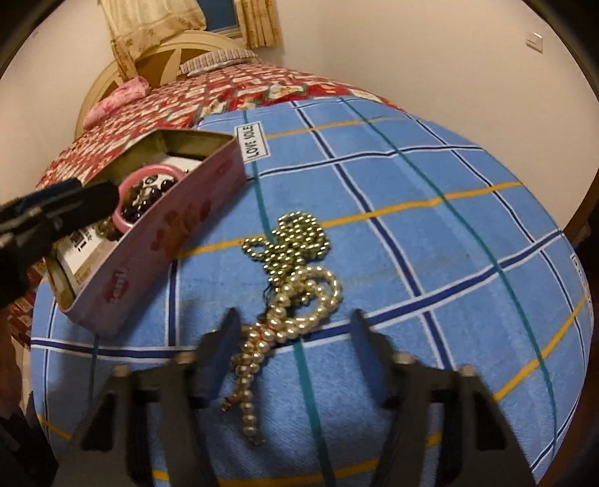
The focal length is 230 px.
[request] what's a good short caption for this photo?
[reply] bead strings beside an open tin
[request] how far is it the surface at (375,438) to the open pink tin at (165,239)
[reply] Around 18.1 cm
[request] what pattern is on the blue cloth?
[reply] plaid, with crossing stripes
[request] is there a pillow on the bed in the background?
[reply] yes, there is
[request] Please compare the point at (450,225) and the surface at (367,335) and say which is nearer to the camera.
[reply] The surface at (367,335)
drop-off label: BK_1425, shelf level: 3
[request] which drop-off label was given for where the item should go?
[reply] BK_1425
